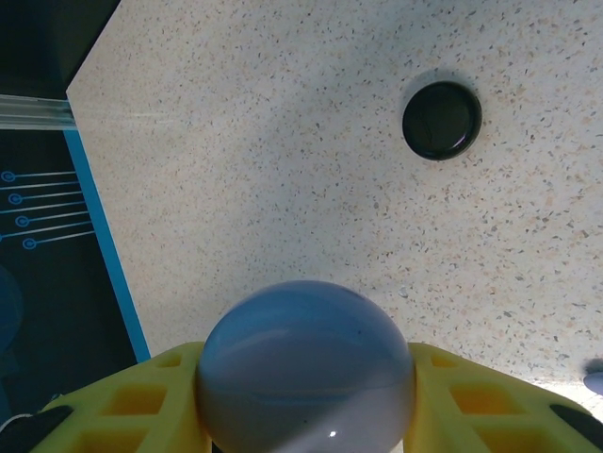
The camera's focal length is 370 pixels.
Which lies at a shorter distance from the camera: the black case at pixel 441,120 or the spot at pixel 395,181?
The black case at pixel 441,120
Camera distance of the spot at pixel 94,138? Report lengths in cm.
56.0 centimetres
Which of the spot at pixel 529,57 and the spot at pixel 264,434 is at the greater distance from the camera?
The spot at pixel 529,57
